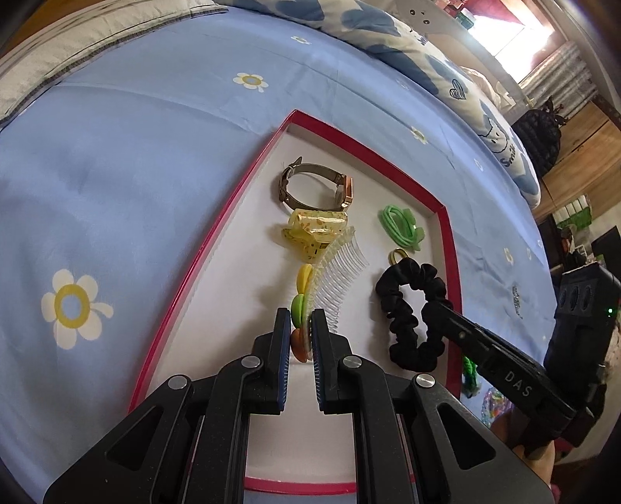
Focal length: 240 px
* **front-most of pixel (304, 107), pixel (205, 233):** pixel (205, 233)
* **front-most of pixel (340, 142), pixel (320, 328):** pixel (320, 328)
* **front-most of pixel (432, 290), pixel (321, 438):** pixel (321, 438)
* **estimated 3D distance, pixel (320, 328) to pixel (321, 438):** 8.1 cm
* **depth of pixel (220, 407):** 5.4 cm
